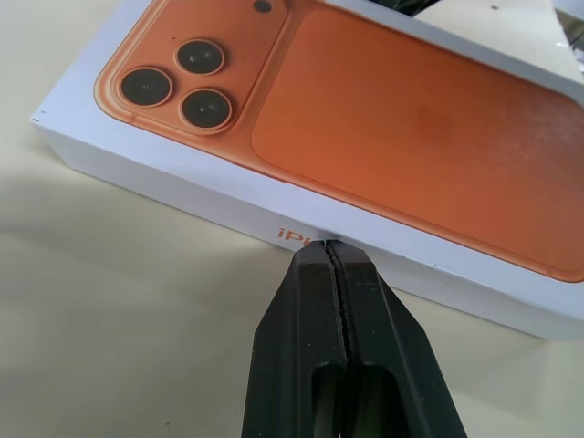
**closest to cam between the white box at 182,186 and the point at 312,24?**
the white box at 182,186

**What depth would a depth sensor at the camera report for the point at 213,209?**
10.3 cm

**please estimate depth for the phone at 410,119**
11.0 cm

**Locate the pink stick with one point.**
not in the image

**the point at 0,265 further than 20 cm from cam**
no

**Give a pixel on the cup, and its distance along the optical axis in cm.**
can't see any cup

